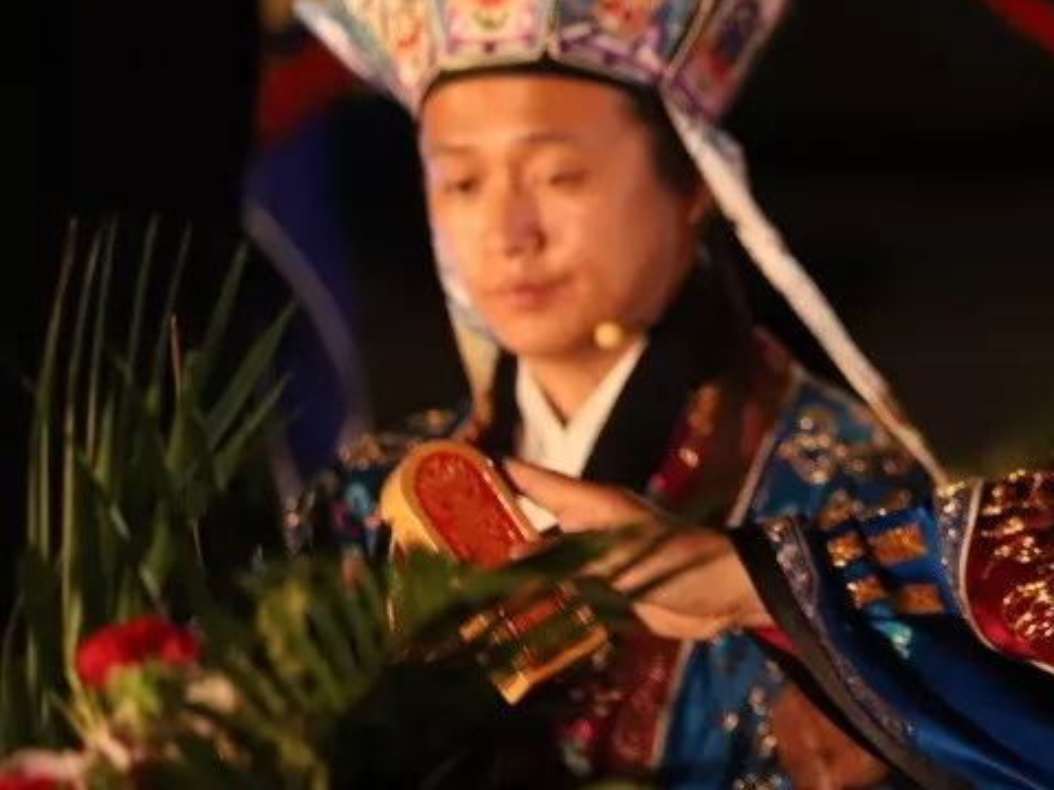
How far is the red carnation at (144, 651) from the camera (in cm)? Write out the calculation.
Endpoints: (74, 669), (194, 636)
Actual size ~ 7.1 cm
Size in pixels = sqrt((194 - 74)**2 + (669 - 636)**2) = 124 px
Focal length ~ 7410 px
Depth = focal length * actual size / size in pixels = 7410 * 7.1 / 124 = 424.3 cm
